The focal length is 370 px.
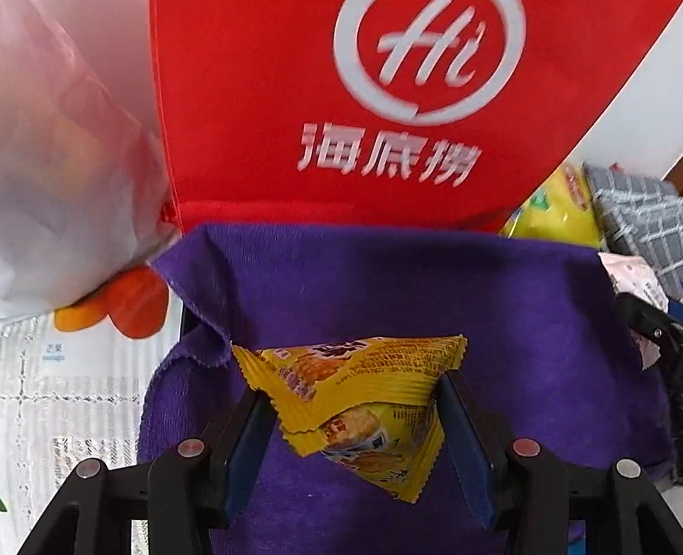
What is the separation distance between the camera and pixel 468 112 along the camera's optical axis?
154mm

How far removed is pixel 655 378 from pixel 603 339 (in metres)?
0.06

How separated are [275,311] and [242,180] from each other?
77 mm

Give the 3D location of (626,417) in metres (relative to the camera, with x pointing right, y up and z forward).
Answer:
(0.225, -0.110, 0.207)

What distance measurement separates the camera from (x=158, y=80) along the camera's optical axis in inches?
4.60

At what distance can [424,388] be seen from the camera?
0.10m

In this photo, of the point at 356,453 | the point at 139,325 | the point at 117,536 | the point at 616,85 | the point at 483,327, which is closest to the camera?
the point at 117,536

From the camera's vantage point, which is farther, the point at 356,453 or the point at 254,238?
the point at 254,238

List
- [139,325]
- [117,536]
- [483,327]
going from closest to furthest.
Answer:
[117,536] → [139,325] → [483,327]

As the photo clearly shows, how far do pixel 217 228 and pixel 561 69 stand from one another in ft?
0.64

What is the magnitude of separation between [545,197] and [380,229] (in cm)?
16.0

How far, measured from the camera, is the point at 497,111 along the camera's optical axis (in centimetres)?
15.4

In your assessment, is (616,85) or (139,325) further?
(139,325)

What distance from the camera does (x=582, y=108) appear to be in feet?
0.49

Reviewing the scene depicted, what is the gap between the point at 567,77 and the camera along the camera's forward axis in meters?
0.13

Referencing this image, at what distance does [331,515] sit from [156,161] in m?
0.23

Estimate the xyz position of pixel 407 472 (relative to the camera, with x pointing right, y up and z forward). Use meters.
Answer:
(0.023, -0.069, 0.114)

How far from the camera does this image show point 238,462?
75mm

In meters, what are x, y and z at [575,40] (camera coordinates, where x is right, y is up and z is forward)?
(0.105, 0.110, 0.114)

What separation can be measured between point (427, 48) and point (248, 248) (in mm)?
139

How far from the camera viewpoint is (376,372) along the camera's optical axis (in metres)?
0.10

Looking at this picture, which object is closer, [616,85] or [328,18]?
[328,18]

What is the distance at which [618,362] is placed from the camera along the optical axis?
22.9cm
